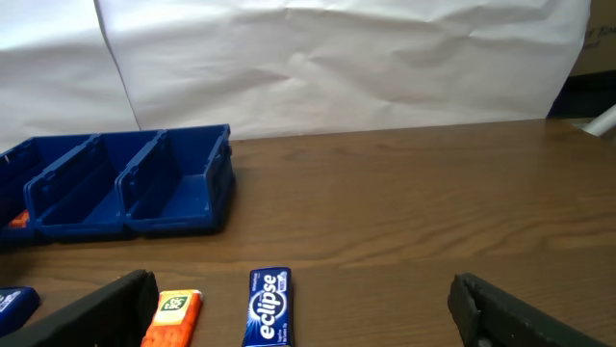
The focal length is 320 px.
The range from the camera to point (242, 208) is 16.7 inches.
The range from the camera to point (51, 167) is 14.7 inches.
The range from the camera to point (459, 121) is 24.8 inches.
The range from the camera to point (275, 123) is 23.7 inches.
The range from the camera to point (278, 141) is 23.8 inches.
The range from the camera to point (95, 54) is 20.2 inches.
